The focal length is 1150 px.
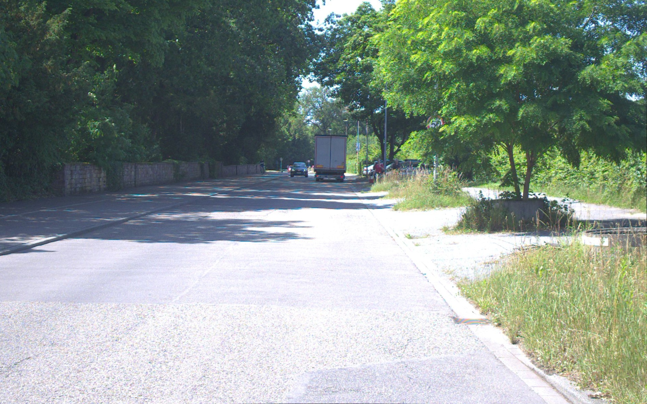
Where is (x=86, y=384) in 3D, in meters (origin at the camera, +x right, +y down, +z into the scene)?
(-1.57, 1.24, 7.71)

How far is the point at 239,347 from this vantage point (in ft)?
30.5

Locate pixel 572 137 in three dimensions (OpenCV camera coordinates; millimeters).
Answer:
(5357, -1294, 24686)

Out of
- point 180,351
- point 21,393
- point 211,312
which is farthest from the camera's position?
point 211,312

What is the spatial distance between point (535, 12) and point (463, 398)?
52.8 feet

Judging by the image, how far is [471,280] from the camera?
15.4 meters

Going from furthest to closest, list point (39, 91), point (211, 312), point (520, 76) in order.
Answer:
point (39, 91), point (520, 76), point (211, 312)

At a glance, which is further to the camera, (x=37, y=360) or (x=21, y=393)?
(x=37, y=360)

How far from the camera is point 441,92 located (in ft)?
82.9

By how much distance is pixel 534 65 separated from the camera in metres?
21.8

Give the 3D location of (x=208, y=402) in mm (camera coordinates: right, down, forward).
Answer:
(-701, 1259, 7162)

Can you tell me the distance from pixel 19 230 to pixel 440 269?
382 inches

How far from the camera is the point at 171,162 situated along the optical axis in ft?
216

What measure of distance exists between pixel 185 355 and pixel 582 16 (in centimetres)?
1587

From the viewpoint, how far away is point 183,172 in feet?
232

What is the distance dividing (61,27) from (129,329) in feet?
87.5

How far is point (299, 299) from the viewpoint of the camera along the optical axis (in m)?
12.7

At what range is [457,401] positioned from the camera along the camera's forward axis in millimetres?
7352

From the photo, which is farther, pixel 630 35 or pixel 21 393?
pixel 630 35

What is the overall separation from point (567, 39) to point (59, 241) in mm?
10588

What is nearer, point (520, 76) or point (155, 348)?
point (155, 348)

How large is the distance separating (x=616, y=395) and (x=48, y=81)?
25965 mm

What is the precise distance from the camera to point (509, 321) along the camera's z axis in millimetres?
10583
